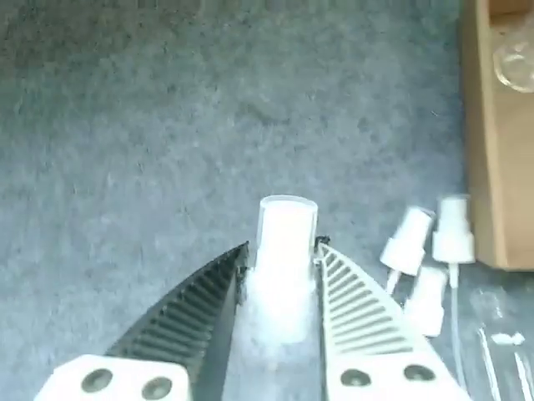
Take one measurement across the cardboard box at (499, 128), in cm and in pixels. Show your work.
Real span ≈ 14.6 cm
Edges: (494, 18), (507, 269)
Span in the image = √((507 − 494)² + (269 − 18)²) = 251 px
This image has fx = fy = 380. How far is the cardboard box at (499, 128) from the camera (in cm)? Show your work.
Depth = focal length × real span / span in the image = 380 × 14.6 / 251 = 22.1 cm
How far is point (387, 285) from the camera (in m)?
0.239
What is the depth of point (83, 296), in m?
0.296
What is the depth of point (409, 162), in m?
0.241
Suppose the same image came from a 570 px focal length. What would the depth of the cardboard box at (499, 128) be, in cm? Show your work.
Depth = focal length × real span / span in the image = 570 × 14.6 / 251 = 33.2 cm
